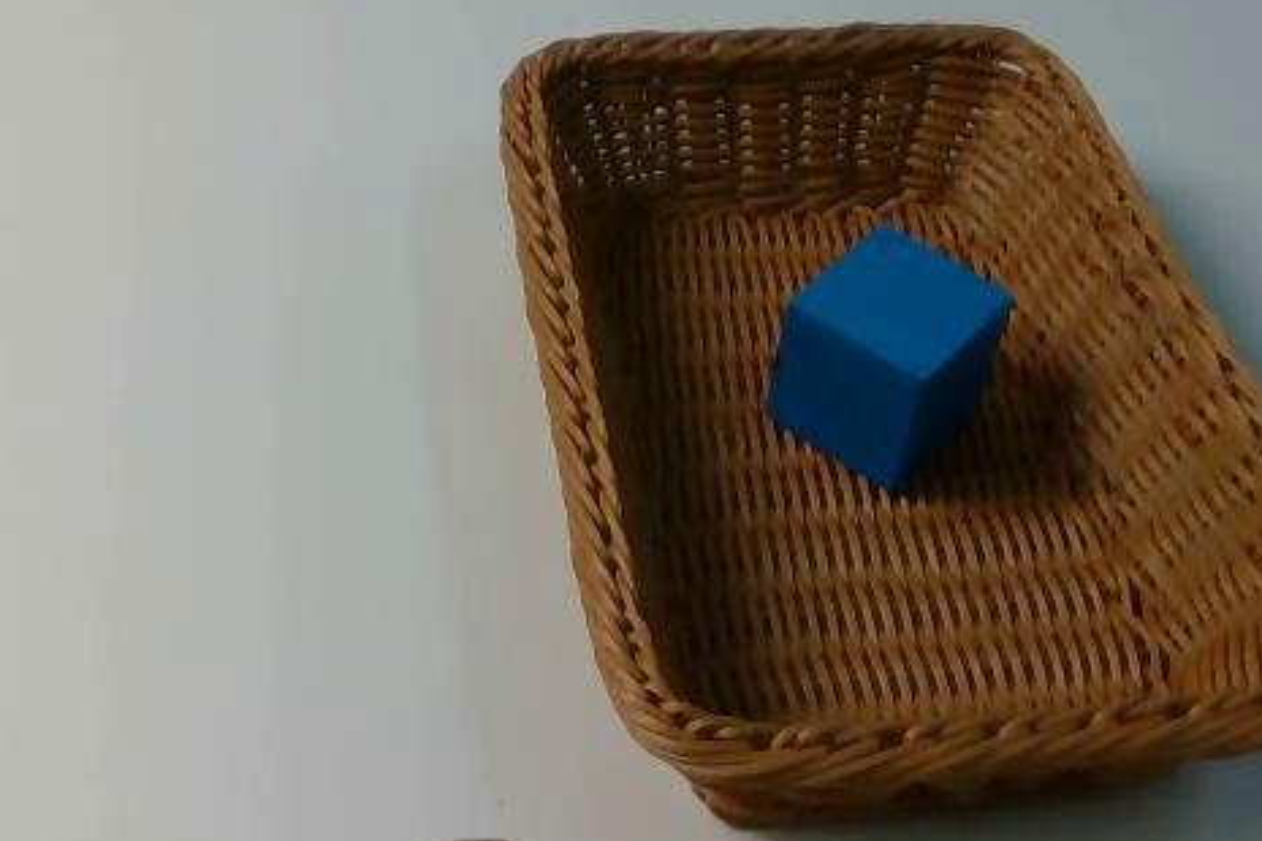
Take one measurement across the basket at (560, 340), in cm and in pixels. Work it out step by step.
Real size ≈ 19.7 cm
Edges: (559, 463), (1224, 339)
Size in pixels = √((1224 - 559)² + (463 - 339)²) = 676 px
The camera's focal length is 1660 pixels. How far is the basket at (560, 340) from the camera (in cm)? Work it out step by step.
Depth = focal length × real size / size in pixels = 1660 × 19.7 / 676 = 48.4 cm
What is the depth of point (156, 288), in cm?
57.1
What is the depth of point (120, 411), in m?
0.53
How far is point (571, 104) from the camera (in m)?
0.57
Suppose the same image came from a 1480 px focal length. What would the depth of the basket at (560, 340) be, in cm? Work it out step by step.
Depth = focal length × real size / size in pixels = 1480 × 19.7 / 676 = 43.1 cm
